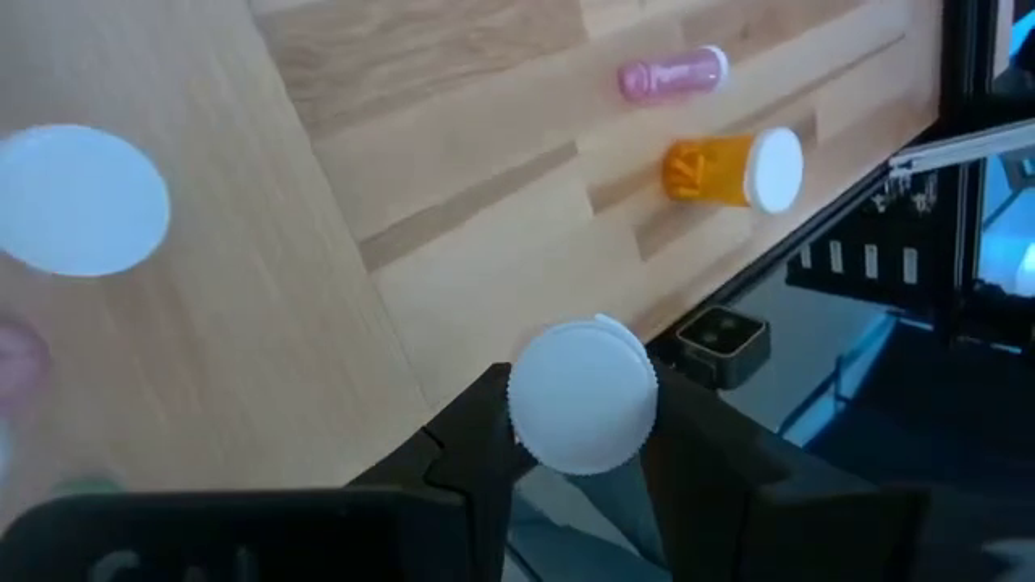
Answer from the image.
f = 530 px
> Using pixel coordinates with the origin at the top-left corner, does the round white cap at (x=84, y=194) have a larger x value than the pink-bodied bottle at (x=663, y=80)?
no
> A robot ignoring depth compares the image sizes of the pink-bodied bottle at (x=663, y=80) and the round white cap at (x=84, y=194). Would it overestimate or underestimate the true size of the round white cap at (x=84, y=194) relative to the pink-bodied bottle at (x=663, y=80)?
overestimate
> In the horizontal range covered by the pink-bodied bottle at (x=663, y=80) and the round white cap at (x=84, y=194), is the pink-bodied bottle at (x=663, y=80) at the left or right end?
right
